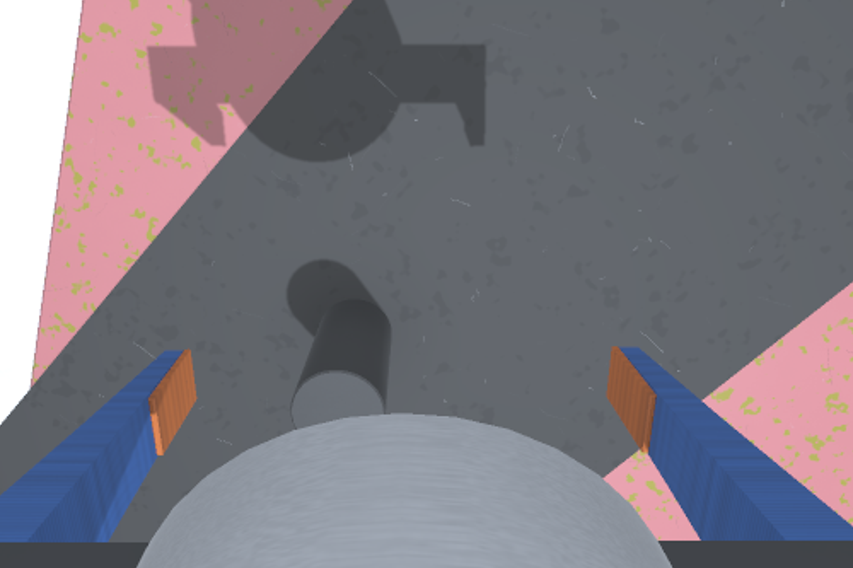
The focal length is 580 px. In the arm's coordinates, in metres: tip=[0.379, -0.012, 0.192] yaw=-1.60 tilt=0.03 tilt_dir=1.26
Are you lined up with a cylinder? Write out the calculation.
Cylinder: at (345, 365)
Where the gripper would land: (406, 226)
Error right in the picture ≈ -0.022 m
Error up in the picture ≈ -0.036 m
Picture right, in the arm's axes = (cos(yaw), sin(yaw)) = (cos(-1.60), sin(-1.60)) = (-0.029, -1.000)
Picture up, in the arm's axes = (-sin(yaw), cos(yaw)) = (1.000, -0.029)
Move = error right × picture right + error up × picture up = -0.022 × (-0.029, -1.000) + (-0.036) × (1.000, -0.029) = (-0.035, 0.023) m
New position = tip + move = (0.379, -0.012) + (-0.035, 0.023) = (0.344, 0.011) m
Distance to move = √((-0.035)² + 0.023²) = 0.042 m
Lined up (within 0.02 m)? 0.042 ≥ 0.02, so no
